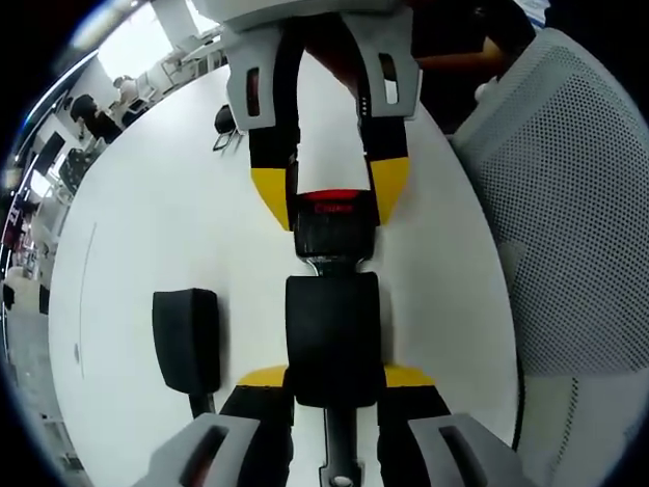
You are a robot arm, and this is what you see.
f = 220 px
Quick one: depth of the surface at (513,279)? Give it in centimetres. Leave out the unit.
13.0
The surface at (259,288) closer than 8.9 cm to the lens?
No.
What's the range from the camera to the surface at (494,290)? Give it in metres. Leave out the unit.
0.118
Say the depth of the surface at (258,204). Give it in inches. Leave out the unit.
6.8
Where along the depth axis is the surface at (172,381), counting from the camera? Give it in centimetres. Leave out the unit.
10.4
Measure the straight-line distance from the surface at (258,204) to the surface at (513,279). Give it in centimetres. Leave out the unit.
22.2
